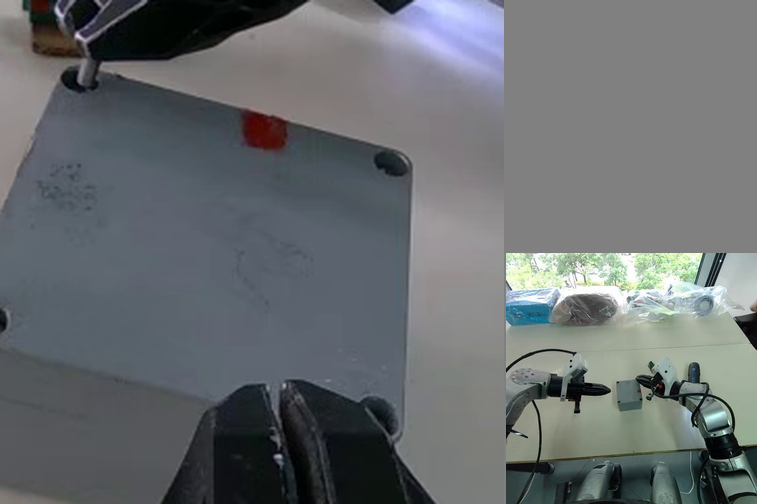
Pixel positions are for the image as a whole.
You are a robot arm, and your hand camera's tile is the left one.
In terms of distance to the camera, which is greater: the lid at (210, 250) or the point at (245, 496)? That would be the lid at (210, 250).
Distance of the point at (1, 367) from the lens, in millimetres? Looks like 134 mm.
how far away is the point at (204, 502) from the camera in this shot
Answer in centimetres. 6.9 cm.
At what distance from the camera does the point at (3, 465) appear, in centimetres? Somewhere near 16.2 cm.
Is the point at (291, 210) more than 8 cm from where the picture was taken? yes
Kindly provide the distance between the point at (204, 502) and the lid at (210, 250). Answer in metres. 0.088 m or so.
